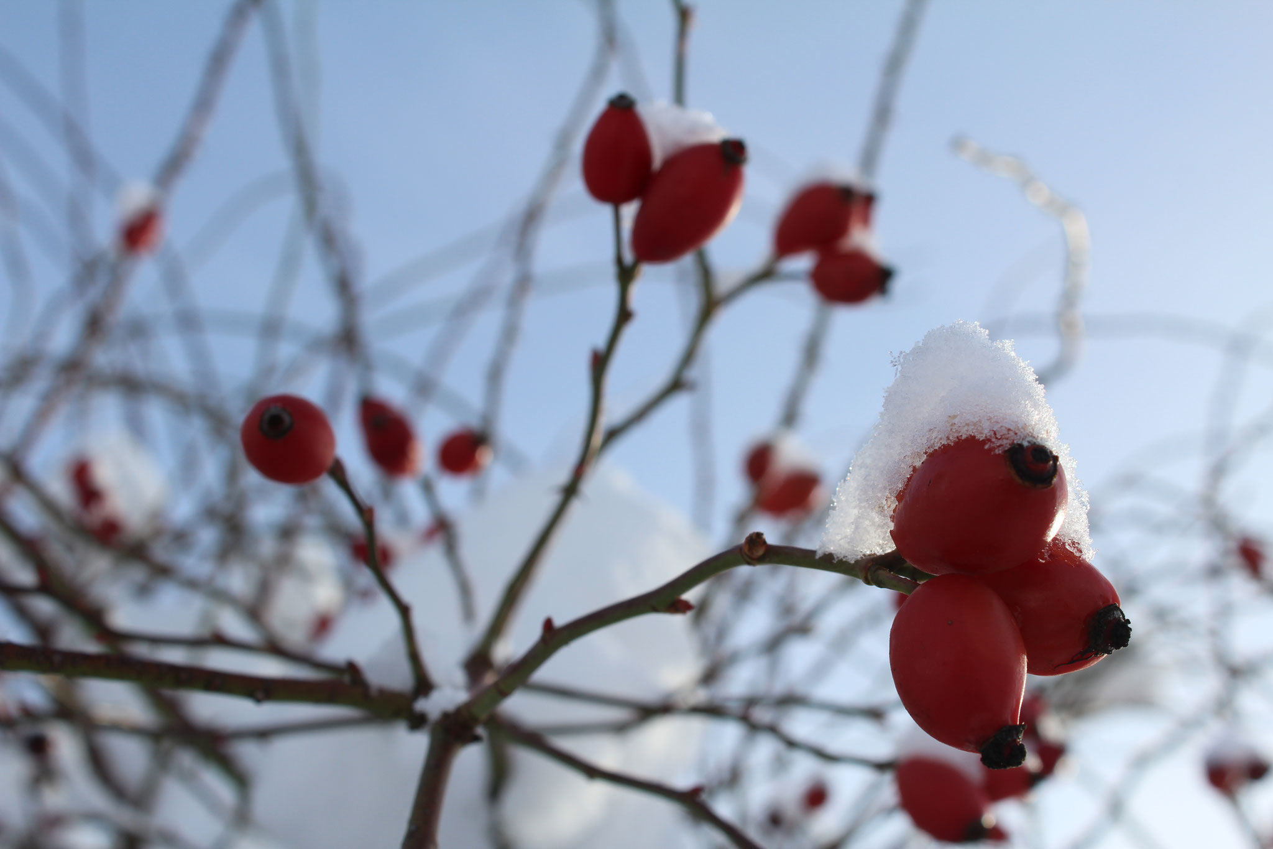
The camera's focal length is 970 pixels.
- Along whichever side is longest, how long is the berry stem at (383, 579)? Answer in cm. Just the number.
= 3.2
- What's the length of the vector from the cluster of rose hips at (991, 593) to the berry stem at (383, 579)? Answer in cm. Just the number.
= 7.6
